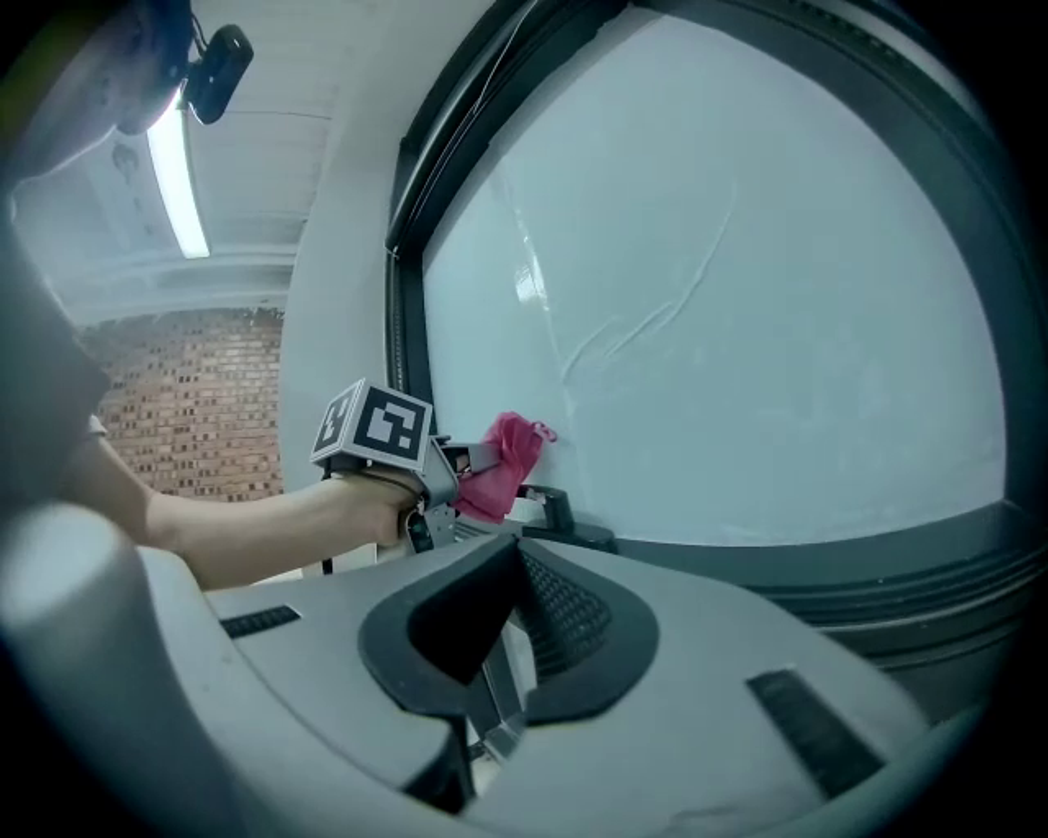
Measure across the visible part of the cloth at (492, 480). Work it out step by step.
Physical size ≈ 13.4 cm
Endpoints: (472, 516), (529, 420)
Apparent size = sqrt((529 - 472)^2 + (516 - 420)^2) = 112 px
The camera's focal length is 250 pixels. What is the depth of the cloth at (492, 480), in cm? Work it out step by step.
Distance from the camera = focal length * physical size / apparent size = 250 * 13.4 / 112 = 29.9 cm
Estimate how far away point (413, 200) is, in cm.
47.4
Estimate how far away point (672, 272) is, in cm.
17.9
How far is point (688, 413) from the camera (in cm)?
18.1
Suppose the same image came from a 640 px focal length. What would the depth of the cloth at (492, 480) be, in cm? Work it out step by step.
Distance from the camera = focal length * physical size / apparent size = 640 * 13.4 / 112 = 76.6 cm
